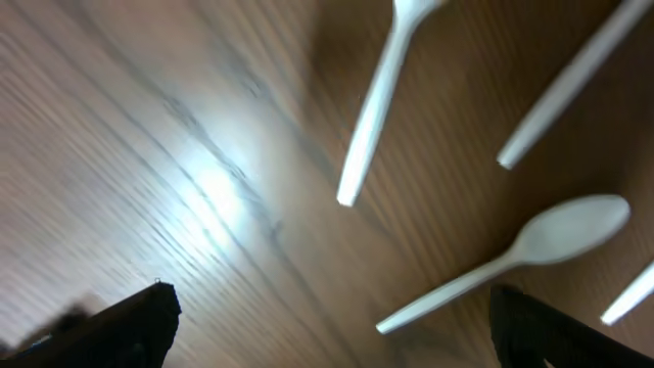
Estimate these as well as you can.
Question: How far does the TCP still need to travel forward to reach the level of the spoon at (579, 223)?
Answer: 10 centimeters

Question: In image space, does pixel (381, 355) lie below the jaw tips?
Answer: yes

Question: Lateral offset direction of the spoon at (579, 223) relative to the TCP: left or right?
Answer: right

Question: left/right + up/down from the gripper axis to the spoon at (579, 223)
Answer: 16 centimeters to the right, 4 centimeters down

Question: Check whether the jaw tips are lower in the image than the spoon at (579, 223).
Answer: yes

